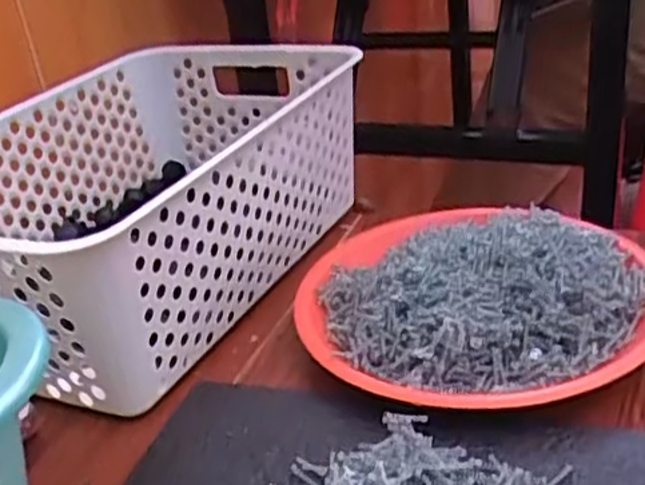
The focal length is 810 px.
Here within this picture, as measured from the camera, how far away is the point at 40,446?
408mm

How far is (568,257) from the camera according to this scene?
0.41 meters

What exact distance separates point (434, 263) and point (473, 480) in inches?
4.96

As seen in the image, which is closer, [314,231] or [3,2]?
[314,231]

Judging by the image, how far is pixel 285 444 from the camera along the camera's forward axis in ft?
1.23

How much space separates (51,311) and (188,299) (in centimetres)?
7.2

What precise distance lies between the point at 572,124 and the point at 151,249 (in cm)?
69.4

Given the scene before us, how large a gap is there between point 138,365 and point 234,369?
0.207 ft

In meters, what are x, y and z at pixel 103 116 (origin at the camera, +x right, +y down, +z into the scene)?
(-0.163, -0.093, 0.610)

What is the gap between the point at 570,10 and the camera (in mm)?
879

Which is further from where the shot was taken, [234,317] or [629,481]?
[234,317]

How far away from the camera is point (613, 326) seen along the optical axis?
405 mm

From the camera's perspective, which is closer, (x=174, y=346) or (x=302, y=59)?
(x=174, y=346)

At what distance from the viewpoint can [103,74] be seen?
1.990ft

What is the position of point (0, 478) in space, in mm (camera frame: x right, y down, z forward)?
(-125, 92, 308)

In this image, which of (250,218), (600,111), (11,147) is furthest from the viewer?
(600,111)

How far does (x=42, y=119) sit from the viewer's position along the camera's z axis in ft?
1.84

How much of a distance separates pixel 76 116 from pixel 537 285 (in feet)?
1.17

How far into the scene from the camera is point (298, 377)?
420 mm

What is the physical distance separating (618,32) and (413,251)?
407 millimetres

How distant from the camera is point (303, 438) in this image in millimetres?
378

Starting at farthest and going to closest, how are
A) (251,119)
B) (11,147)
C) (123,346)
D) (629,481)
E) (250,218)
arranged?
(251,119), (11,147), (250,218), (123,346), (629,481)

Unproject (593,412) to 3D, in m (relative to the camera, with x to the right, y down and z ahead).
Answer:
(0.123, 0.077, 0.366)
